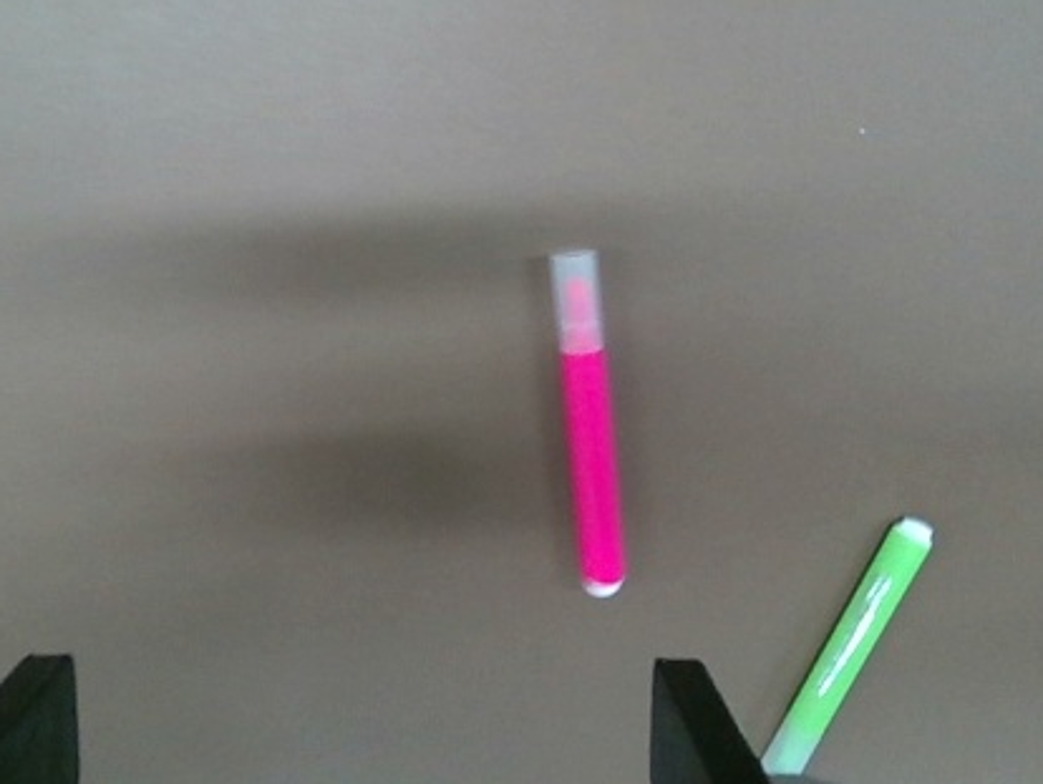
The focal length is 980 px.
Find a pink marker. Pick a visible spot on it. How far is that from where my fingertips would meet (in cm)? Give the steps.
Where the fingertips would meet: at (367, 680), depth ~ 16.4 cm
Pink marker: at (575, 273), depth ~ 35.2 cm
Ahead = object depth - fingertip depth = 35.2 - 16.4 = 18.8 cm
Right of the fingertips ~ 6.3 cm
Down from the fingertips ~ -7.6 cm
Total distance = sqrt(ahead**2 + right**2 + down**2) = sqrt(18.8**2 + 6.3**2 + (-7.6)**2) = 21.2 cm
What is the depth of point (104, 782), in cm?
38.2
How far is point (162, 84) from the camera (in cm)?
32.3
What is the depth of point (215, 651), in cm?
37.3
